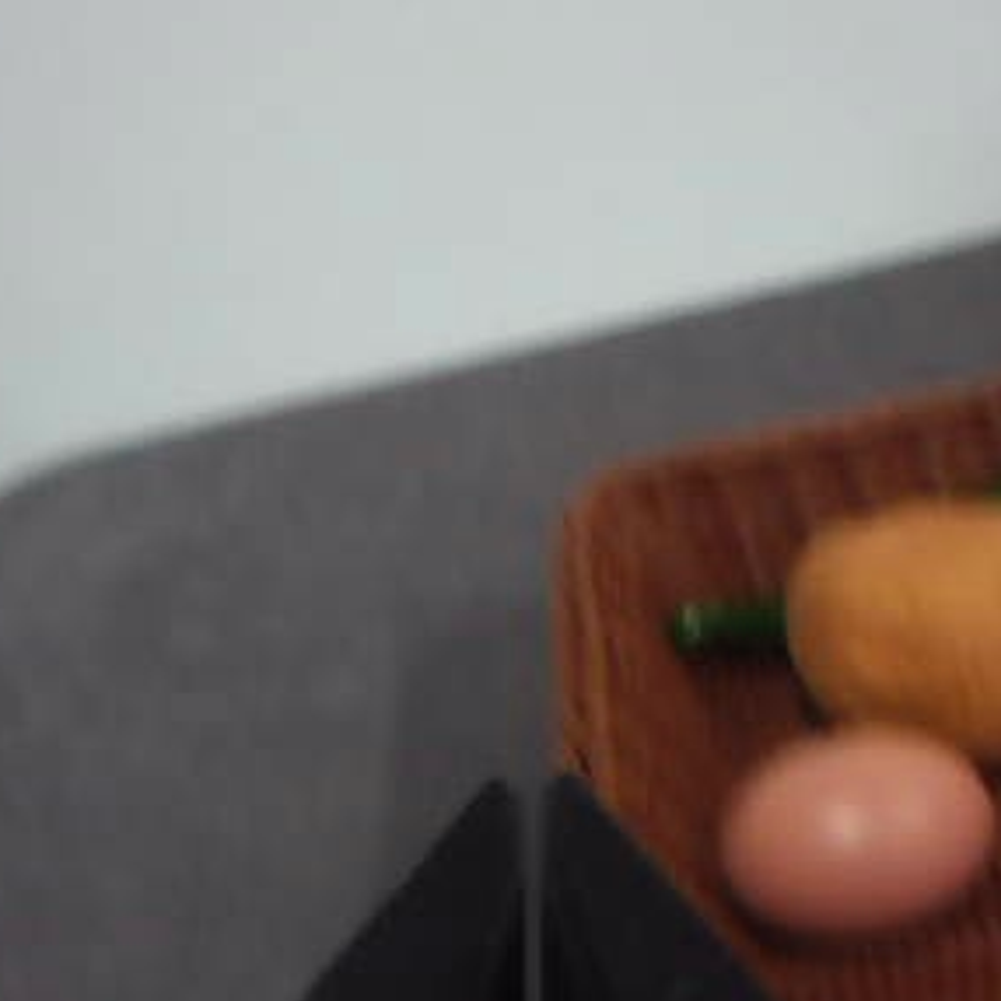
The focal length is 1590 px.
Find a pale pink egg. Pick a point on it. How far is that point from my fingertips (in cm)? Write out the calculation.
Where the fingertips would meet: at (546, 824), depth ≈ 12.3 cm
Pale pink egg: at (862, 827), depth ≈ 33.2 cm
Ahead = object depth - fingertip depth = 33.2 - 12.3 = 20.9 cm
Right of the fingertips ≈ 6.8 cm
Down from the fingertips ≈ 5.1 cm
Distance = sqrt(ahead^2 + right^2 + down^2) = sqrt(20.9^2 + 6.8^2 + 5.1^2) = 22.6 cm
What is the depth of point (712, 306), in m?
0.765
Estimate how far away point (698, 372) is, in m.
0.698
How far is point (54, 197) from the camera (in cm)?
72.2
